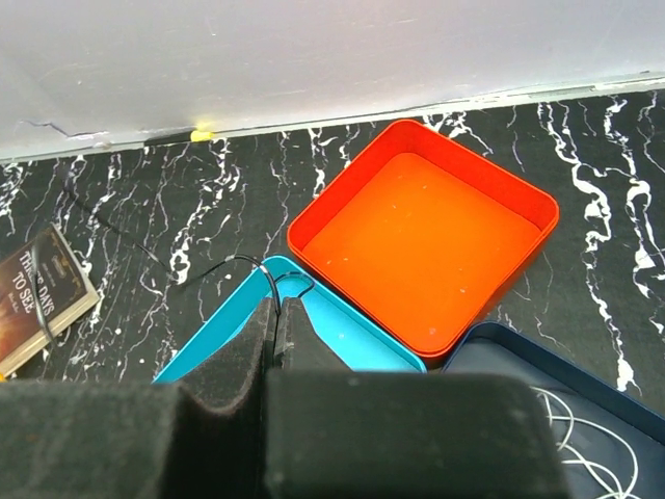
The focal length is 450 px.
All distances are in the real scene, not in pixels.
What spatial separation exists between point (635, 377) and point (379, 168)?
11.98 inches

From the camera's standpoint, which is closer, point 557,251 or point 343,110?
point 557,251

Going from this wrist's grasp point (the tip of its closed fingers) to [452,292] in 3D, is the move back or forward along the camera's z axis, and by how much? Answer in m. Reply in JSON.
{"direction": "forward", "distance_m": 0.289}

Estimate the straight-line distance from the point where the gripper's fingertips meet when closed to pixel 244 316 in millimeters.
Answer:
321

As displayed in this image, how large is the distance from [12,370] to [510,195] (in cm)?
56.0

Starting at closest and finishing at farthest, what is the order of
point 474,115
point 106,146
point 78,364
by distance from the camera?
point 78,364, point 474,115, point 106,146

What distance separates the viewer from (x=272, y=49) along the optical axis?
1.607 feet

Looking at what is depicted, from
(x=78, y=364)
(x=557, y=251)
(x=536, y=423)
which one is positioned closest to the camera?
(x=536, y=423)

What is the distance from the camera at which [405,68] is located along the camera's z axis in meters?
0.51

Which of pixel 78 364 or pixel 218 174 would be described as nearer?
pixel 78 364

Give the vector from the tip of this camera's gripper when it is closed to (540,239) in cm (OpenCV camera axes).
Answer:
(19.4, -2.8, 24.6)

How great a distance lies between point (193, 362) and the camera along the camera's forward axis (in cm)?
41.9

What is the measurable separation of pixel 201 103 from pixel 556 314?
464 mm

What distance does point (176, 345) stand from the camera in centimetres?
46.1

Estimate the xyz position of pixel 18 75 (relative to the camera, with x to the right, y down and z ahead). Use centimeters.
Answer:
(-38.5, -21.4, 52.4)

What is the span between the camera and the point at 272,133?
0.57 metres

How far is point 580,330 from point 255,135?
415 mm

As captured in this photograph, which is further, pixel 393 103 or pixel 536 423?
pixel 393 103

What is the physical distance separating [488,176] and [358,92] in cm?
19.3

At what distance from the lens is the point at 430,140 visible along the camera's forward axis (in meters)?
0.47

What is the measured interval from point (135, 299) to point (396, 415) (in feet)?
1.69

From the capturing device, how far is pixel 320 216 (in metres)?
0.47

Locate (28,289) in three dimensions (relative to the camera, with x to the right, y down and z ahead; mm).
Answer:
(-363, 48, 510)

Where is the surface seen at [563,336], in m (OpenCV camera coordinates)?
(0.202, 0.076, 0.406)

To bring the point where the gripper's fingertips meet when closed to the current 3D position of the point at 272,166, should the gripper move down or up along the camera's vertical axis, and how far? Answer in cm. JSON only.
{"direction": "up", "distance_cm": 11.9}

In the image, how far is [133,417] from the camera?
3.1 centimetres

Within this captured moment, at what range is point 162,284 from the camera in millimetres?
497
